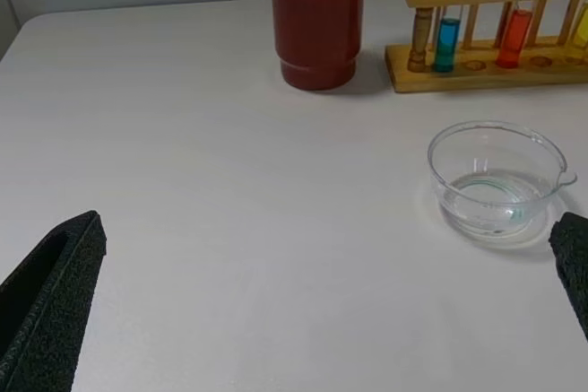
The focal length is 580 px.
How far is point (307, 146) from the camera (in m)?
0.466
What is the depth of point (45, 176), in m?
0.457
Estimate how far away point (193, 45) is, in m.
0.599
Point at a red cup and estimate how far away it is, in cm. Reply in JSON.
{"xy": [316, 16], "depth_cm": 47.0}
